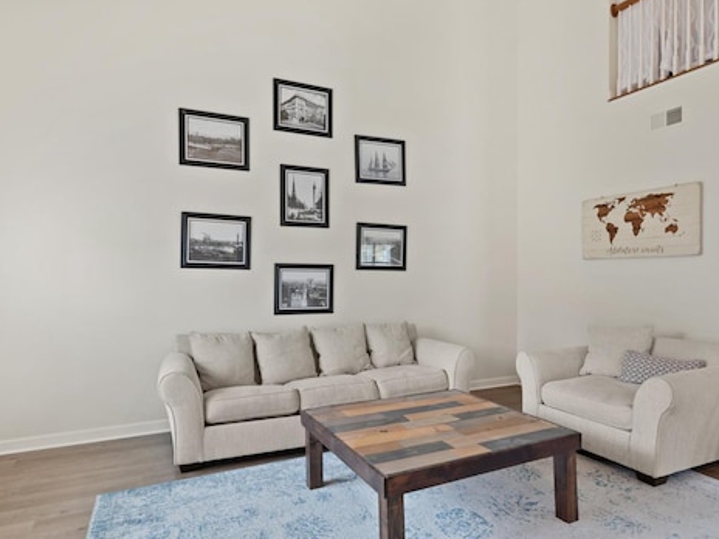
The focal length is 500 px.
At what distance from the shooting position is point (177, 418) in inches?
127

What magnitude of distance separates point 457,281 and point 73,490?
3659 millimetres

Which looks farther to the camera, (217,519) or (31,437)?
(31,437)

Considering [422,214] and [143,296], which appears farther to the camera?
[422,214]

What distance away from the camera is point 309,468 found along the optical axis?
2.92 metres

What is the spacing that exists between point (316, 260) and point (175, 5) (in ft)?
7.77

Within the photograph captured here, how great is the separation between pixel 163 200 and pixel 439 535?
3173mm

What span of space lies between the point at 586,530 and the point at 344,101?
3.89 m

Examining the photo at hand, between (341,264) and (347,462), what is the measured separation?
2553mm

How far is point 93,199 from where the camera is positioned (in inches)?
154

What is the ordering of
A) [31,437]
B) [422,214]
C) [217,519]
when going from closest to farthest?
[217,519]
[31,437]
[422,214]

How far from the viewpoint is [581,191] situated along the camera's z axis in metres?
4.75

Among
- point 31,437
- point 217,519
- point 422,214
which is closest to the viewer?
point 217,519

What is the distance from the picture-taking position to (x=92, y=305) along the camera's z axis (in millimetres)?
3924

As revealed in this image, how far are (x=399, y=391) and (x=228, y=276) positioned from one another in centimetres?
172

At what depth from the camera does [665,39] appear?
403cm

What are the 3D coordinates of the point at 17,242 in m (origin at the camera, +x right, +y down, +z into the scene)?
(-2.40, -0.19, 3.72)

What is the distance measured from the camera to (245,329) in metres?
4.37

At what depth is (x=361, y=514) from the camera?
2.60 meters

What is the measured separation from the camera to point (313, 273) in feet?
15.1

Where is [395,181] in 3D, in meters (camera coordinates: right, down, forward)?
(0.37, -0.87, 4.95)

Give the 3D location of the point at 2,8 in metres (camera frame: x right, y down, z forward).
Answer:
(-2.47, -1.82, 3.66)

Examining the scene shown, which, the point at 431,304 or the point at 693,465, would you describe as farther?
the point at 431,304
